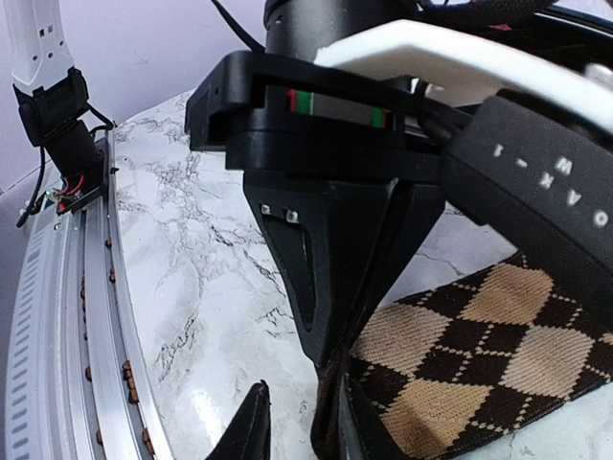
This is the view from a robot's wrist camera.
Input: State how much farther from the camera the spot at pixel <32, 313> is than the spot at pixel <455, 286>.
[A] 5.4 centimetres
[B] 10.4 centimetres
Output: [A] 5.4 centimetres
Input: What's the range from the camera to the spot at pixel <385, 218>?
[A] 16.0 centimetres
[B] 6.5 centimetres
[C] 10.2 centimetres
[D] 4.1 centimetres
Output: [C] 10.2 centimetres
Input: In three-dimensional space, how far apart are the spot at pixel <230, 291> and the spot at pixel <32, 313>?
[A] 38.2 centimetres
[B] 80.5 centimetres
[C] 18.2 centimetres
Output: [C] 18.2 centimetres
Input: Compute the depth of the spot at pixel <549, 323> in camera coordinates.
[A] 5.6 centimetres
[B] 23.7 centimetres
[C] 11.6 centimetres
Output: [C] 11.6 centimetres
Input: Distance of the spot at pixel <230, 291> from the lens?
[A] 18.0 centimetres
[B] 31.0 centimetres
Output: [A] 18.0 centimetres
